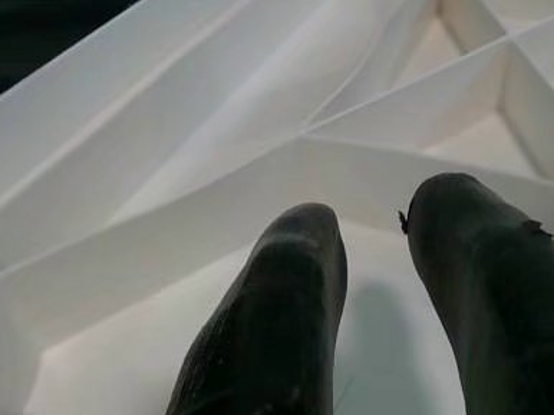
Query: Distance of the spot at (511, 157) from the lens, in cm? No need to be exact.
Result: 16 cm from the camera.
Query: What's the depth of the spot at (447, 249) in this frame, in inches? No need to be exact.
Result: Looks like 3 in.
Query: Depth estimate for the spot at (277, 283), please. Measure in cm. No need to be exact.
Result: Its depth is about 7 cm.
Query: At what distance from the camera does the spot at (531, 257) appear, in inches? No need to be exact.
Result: Around 3 in.
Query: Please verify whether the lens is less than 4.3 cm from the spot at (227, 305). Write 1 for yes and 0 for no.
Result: 0
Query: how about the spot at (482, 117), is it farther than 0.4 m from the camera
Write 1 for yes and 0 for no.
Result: 0
